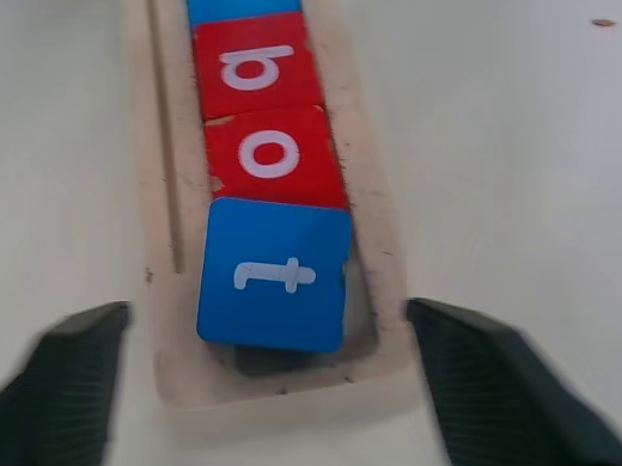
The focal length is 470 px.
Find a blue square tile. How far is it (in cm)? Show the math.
Location: (273, 294)
Edges: (268, 347), (282, 205)
Apparent size = sqrt((282 - 268)^2 + (347 - 205)^2) = 143 px
Actual size: about 3.2 cm
Depth = focal length * actual size / apparent size = 470 * 3.2 / 143 = 10.5 cm
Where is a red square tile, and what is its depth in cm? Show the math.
Location: (255, 62)
Edges: (198, 72), (313, 57)
Apparent size = sqrt((313 - 198)^2 + (72 - 57)^2) = 116 px
Actual size: about 3.3 cm
Depth = focal length * actual size / apparent size = 470 * 3.3 / 116 = 13.4 cm
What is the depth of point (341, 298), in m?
0.101
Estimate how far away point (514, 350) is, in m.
0.070
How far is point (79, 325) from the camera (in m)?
0.082
